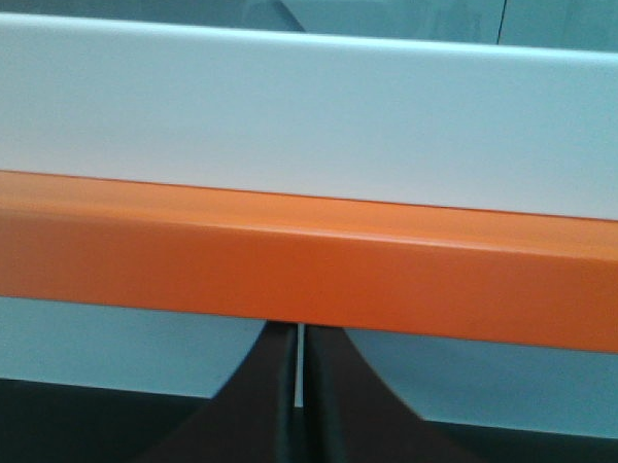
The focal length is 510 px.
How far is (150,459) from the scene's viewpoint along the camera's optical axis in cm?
6.2

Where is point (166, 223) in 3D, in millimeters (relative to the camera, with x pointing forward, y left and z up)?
(101, 28, 2)

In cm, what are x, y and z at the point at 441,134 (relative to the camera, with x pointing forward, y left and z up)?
(11.1, -2.9, 2.1)

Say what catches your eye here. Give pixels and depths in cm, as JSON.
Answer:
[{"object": "orange bar", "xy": [301, 265], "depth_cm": 10.0}]

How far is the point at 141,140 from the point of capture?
11.7 centimetres

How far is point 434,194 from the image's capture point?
0.383 feet

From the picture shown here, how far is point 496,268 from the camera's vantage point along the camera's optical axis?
0.10 m

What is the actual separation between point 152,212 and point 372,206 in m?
0.05

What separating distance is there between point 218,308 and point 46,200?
0.04 metres

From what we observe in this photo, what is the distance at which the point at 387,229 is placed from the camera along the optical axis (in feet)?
0.34

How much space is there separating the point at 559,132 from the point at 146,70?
90 mm

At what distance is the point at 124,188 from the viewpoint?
11.7 centimetres

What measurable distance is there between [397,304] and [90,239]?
0.206 feet

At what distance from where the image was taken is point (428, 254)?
0.10 metres

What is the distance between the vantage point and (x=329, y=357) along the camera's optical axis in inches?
3.63
